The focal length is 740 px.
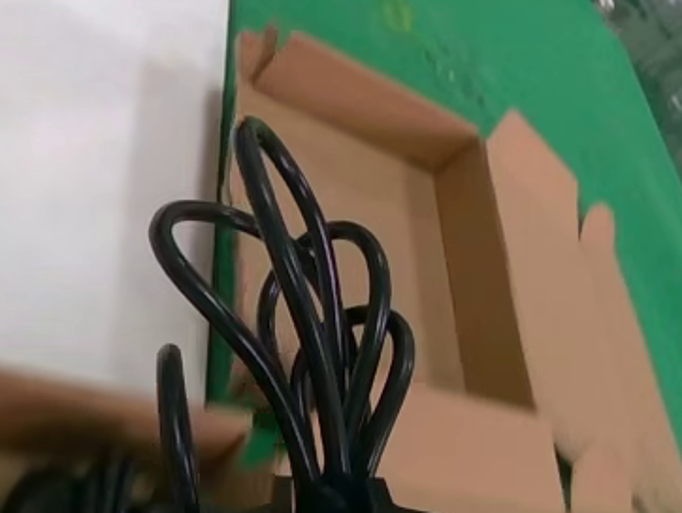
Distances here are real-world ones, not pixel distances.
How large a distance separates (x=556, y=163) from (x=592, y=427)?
24.7cm

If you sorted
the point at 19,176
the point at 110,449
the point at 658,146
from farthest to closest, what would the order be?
the point at 658,146 → the point at 19,176 → the point at 110,449

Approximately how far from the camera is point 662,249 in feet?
2.55

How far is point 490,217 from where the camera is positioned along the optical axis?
1.755ft

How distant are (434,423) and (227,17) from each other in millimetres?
347

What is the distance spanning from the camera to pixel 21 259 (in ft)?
1.17

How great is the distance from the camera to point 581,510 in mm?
415

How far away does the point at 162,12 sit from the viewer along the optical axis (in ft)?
1.68

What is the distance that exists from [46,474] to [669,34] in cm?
437.4

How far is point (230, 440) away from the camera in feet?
1.07

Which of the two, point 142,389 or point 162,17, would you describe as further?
point 162,17

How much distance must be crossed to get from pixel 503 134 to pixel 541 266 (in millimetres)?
111

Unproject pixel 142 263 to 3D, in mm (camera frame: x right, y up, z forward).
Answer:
(-109, -4, 398)

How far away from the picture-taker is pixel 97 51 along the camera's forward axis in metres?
0.46

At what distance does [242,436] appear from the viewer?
0.33 m

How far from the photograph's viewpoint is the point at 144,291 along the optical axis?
390mm

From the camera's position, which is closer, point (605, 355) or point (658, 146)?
point (605, 355)

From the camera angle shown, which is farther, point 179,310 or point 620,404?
point 620,404

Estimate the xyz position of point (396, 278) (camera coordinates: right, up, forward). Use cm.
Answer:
(3.7, -1.5, 51.1)

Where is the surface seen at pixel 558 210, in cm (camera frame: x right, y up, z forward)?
(18.6, 4.0, 65.3)

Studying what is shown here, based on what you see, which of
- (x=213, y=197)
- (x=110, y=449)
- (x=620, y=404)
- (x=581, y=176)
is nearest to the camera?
(x=110, y=449)

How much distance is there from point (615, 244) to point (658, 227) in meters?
0.11

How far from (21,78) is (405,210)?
28.1cm
